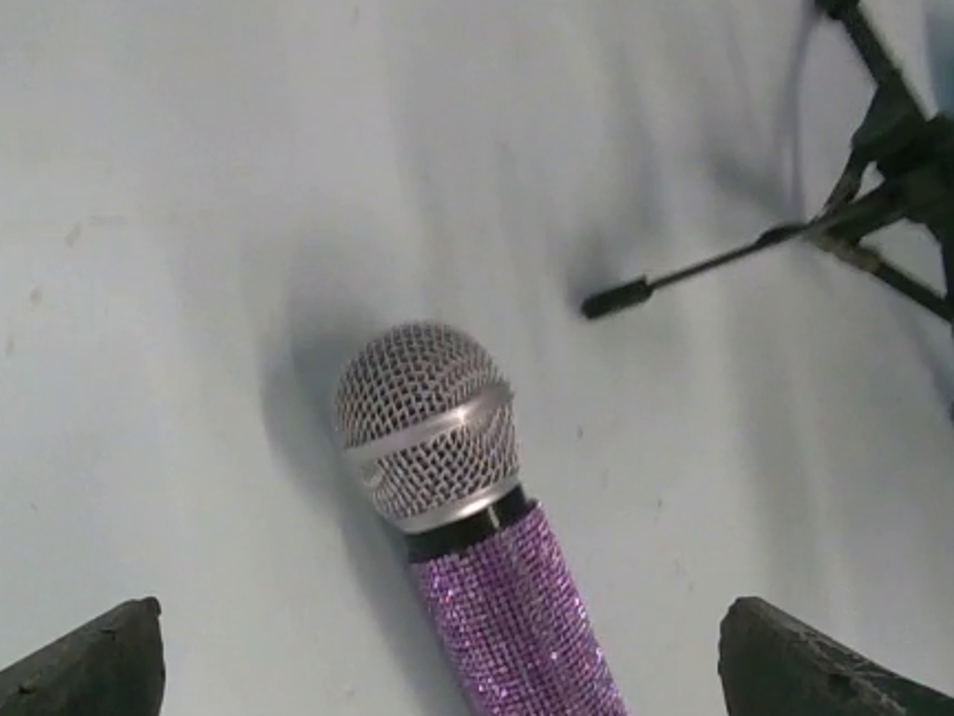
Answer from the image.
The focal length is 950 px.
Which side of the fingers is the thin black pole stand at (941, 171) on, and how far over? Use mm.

right by 159 mm

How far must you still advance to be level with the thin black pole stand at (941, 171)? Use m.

0.193 m

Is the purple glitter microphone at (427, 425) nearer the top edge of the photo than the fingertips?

yes

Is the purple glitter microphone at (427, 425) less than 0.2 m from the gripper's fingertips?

yes

